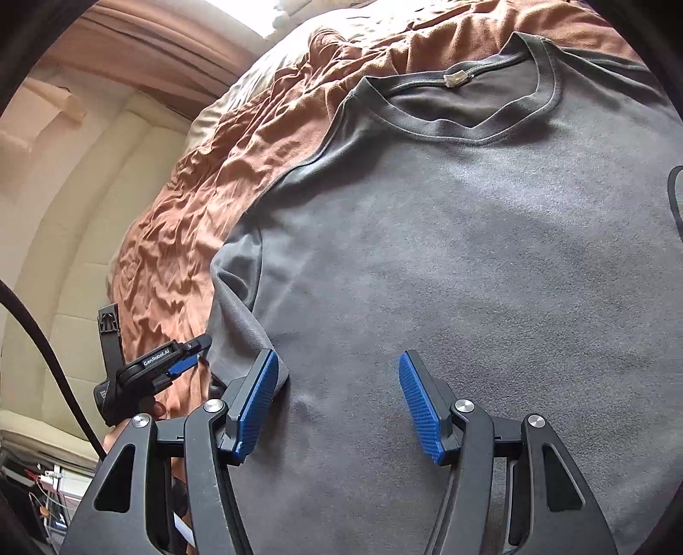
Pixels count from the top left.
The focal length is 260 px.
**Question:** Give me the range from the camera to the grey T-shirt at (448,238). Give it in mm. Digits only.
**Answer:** 162

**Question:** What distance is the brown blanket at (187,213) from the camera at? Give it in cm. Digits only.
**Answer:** 56.7

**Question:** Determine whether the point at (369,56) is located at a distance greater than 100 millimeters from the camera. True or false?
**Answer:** True

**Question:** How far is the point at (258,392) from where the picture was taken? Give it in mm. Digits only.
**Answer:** 91

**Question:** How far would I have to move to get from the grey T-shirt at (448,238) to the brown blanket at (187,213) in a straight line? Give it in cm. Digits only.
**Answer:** 61.8

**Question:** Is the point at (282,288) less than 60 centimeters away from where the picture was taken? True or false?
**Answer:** True

